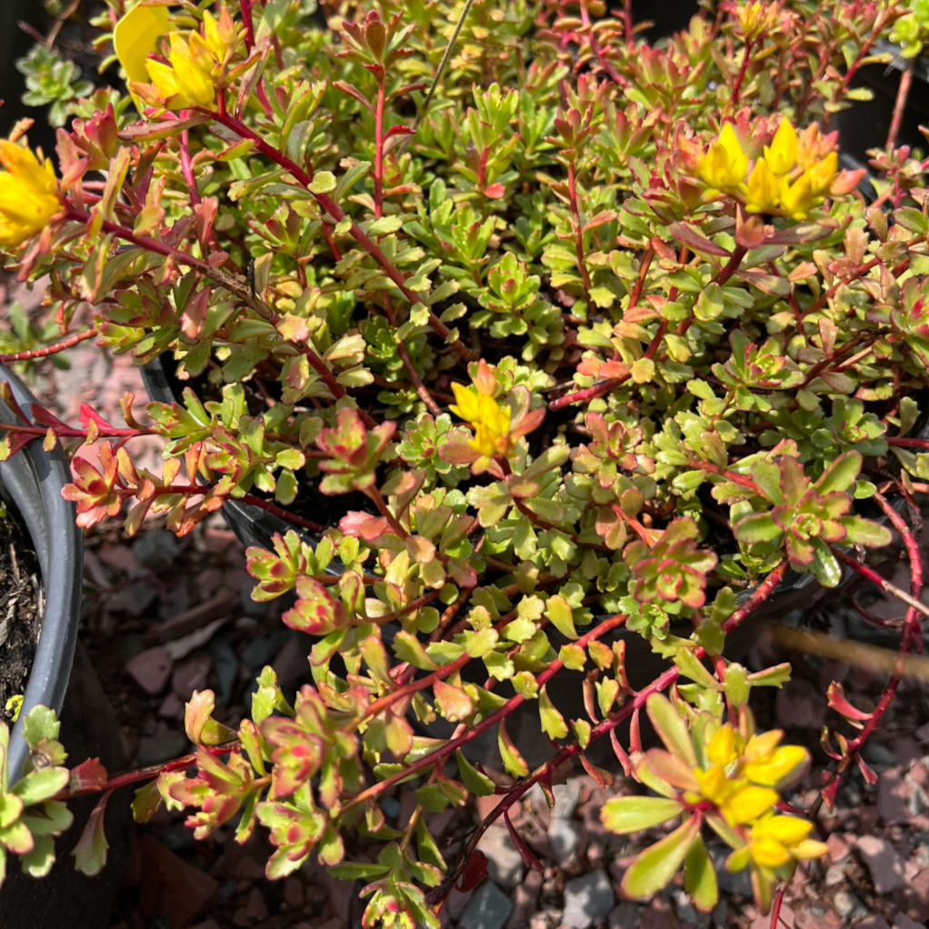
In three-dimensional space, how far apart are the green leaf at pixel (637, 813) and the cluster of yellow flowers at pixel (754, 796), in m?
Roughly 0.025 m in a straight line.
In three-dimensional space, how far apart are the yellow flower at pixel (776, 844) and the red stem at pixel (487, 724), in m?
Roughly 0.085 m in a straight line.
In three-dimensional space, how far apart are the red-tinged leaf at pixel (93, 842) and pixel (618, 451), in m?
Roughly 0.166 m in a straight line.
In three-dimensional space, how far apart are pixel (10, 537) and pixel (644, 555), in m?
Roughly 0.209 m in a straight line.
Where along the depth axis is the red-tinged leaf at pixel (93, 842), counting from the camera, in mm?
Depth: 290 mm.
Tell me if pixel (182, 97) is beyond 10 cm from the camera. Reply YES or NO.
YES
